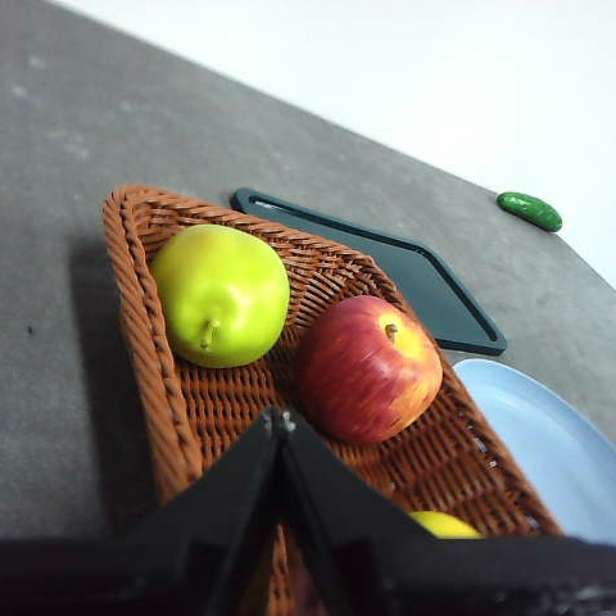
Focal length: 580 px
Is the basket @ [148, 339] within 1 in of the gripper's line of approach?
no

How far is the lemon @ [445, 524] beyond where the jaws currently end, along the gripper axis?
3.0 in

How do I reposition the tool tip sideways and up or down so it's aimed at the lemon @ [445, 524]?
2.7 in to the right, 3.7 in down

From the camera, how far is the basket @ [148, 339]?
8.8 in

